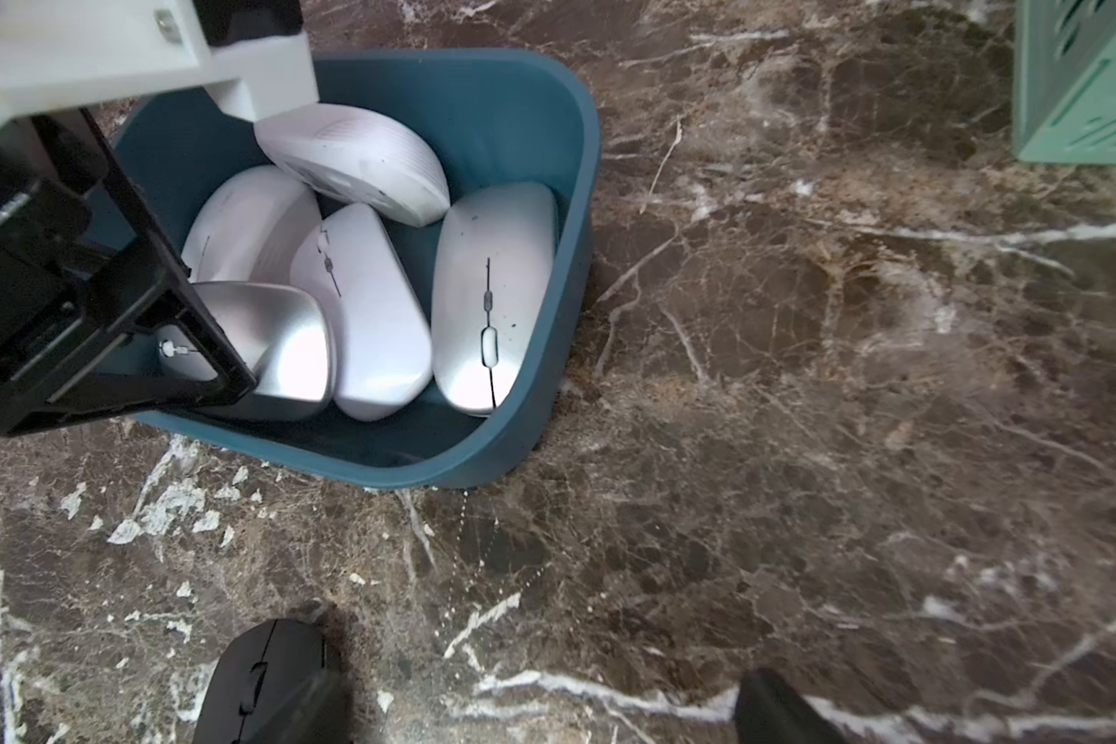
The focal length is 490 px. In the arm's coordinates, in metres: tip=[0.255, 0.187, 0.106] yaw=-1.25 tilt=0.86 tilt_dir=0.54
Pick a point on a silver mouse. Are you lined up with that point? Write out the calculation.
Silver mouse: at (273, 321)
Going straight down, the gripper lands at: (600, 665)
Offset right in the picture ≈ -0.128 m
Offset up in the picture ≈ 0.126 m
Picture right, in the arm's axes = (cos(yaw), sin(yaw)) = (cos(-1.25), sin(-1.25)) = (0.315, -0.949)
Picture up, in the arm's axes = (-sin(yaw), cos(yaw)) = (0.949, 0.315)
Move = offset right × picture right + offset up × picture up = -0.128 × (0.315, -0.949) + 0.126 × (0.949, 0.315) = (0.079, 0.161) m
Goal = tip + move = (0.255, 0.187) + (0.079, 0.161) = (0.334, 0.348) m
Distance to move = √(0.079² + 0.161²) = 0.179 m
Lined up (within 0.02 m)? 0.179 ≥ 0.02, so no
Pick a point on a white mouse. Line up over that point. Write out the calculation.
White mouse: at (345, 267)
Going straight down, the gripper lands at: (600, 665)
Offset right in the picture ≈ -0.109 m
Offset up in the picture ≈ 0.161 m
Picture right, in the arm's axes = (cos(yaw), sin(yaw)) = (cos(-1.25), sin(-1.25)) = (0.315, -0.949)
Picture up, in the arm's axes = (-sin(yaw), cos(yaw)) = (0.949, 0.315)
Move = offset right × picture right + offset up × picture up = -0.109 × (0.315, -0.949) + 0.161 × (0.949, 0.315) = (0.118, 0.154) m
Goal = tip + move = (0.255, 0.187) + (0.118, 0.154) = (0.373, 0.341) m
Distance to move = √(0.118² + 0.154²) = 0.194 m
Already lined up (within 0.02 m)? 0.194 ≥ 0.02, so no
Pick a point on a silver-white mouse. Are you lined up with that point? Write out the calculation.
Silver-white mouse: at (494, 257)
Going straight down, the gripper lands at: (600, 665)
Offset right in the picture ≈ -0.035 m
Offset up in the picture ≈ 0.152 m
Picture right, in the arm's axes = (cos(yaw), sin(yaw)) = (cos(-1.25), sin(-1.25)) = (0.315, -0.949)
Picture up, in the arm's axes = (-sin(yaw), cos(yaw)) = (0.949, 0.315)
Move = offset right × picture right + offset up × picture up = -0.035 × (0.315, -0.949) + 0.152 × (0.949, 0.315) = (0.133, 0.081) m
Goal = tip + move = (0.255, 0.187) + (0.133, 0.081) = (0.388, 0.268) m
Distance to move = √(0.133² + 0.081²) = 0.156 m
Lined up (within 0.02 m)? 0.156 ≥ 0.02, so no
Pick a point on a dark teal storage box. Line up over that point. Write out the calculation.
Dark teal storage box: at (504, 113)
Going straight down, the gripper lands at: (600, 665)
Offset right in the picture ≈ -0.025 m
Offset up in the picture ≈ 0.203 m
Picture right, in the arm's axes = (cos(yaw), sin(yaw)) = (cos(-1.25), sin(-1.25)) = (0.315, -0.949)
Picture up, in the arm's axes = (-sin(yaw), cos(yaw)) = (0.949, 0.315)
Move = offset right × picture right + offset up × picture up = -0.025 × (0.315, -0.949) + 0.203 × (0.949, 0.315) = (0.185, 0.088) m
Goal = tip + move = (0.255, 0.187) + (0.185, 0.088) = (0.440, 0.275) m
Distance to move = √(0.185² + 0.088²) = 0.205 m
Already lined up (within 0.02 m)? 0.205 ≥ 0.02, so no
